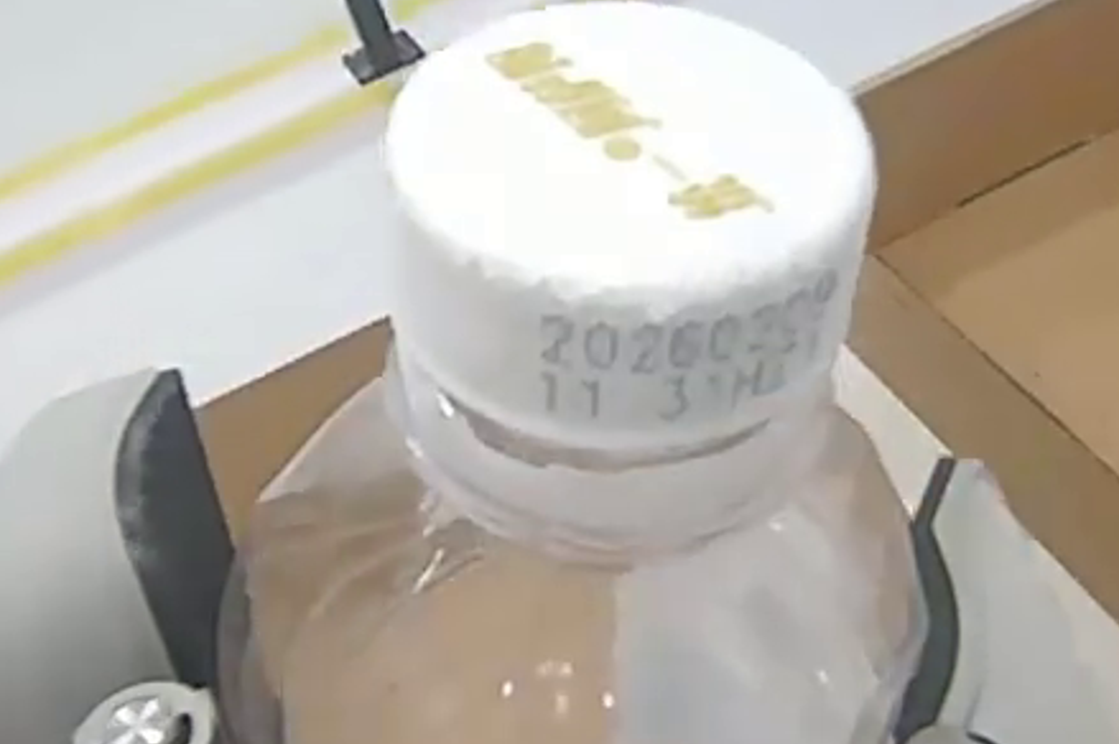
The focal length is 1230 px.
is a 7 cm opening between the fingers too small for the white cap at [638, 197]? no
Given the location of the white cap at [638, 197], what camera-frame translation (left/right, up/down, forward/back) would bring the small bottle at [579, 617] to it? right: 0.4 cm, up: 2.9 cm and back: 1.6 cm
